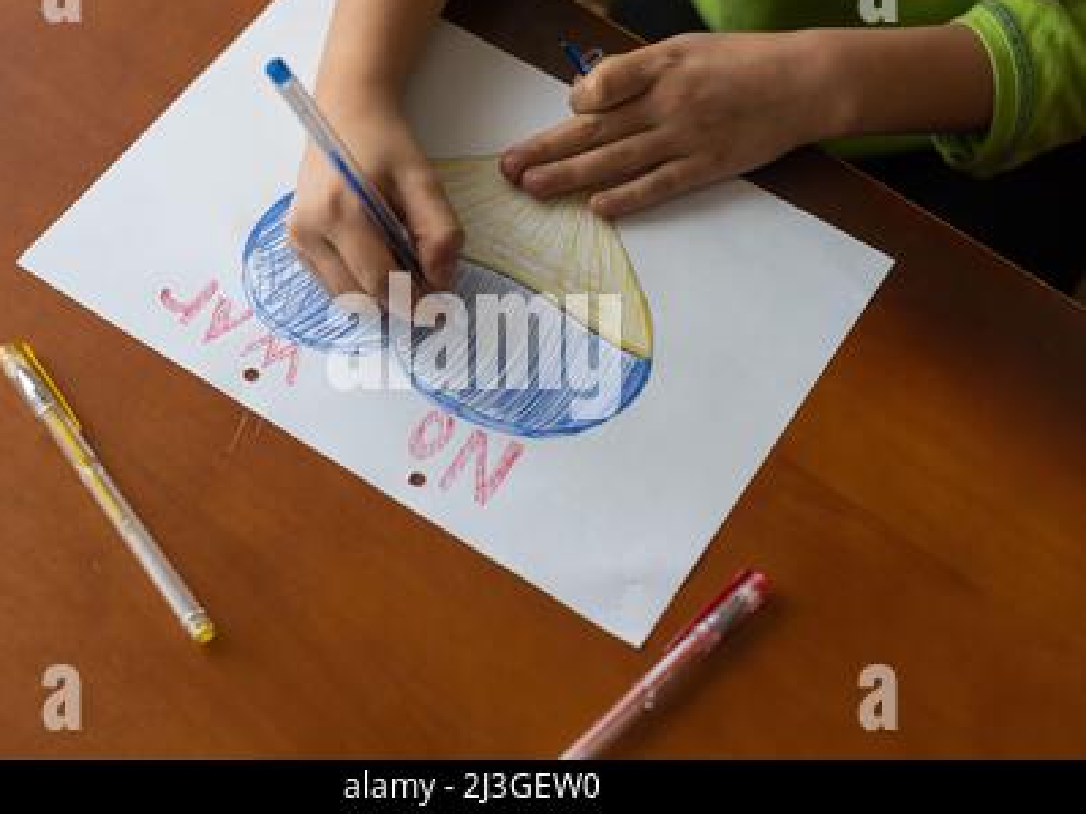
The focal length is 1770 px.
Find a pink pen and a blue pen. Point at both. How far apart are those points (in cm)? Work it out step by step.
Pink pen: at (676, 660), depth: about 69.1 cm
Blue pen: at (347, 164), depth: about 72.9 cm
Offset across the image: about 23.7 cm
Depth offset = 72.9 - 69.1 = 3.8 cm
Straight-line distance = sqrt(offset across the image^2 + depth offset^2) = sqrt(23.7^2 + 3.8^2) = 24.0 cm
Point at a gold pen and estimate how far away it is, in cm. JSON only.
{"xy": [102, 483], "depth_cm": 70.9}
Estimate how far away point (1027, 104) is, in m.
0.82
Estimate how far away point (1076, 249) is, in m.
0.93
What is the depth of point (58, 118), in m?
0.78
